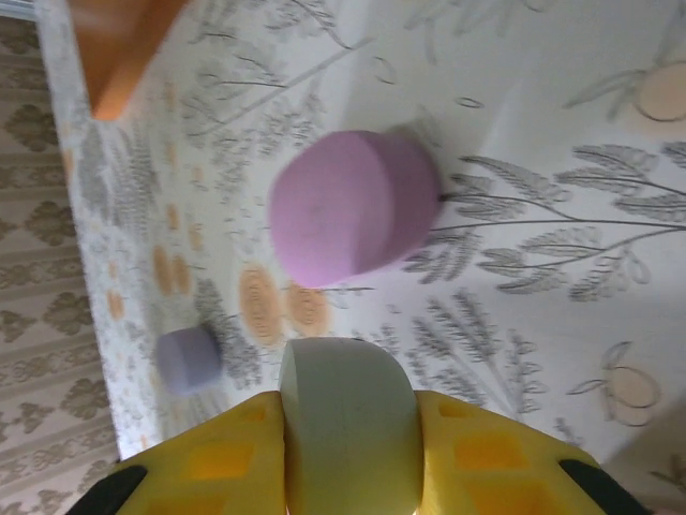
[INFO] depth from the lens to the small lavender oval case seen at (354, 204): 11 cm
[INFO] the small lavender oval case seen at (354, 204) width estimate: 4 cm
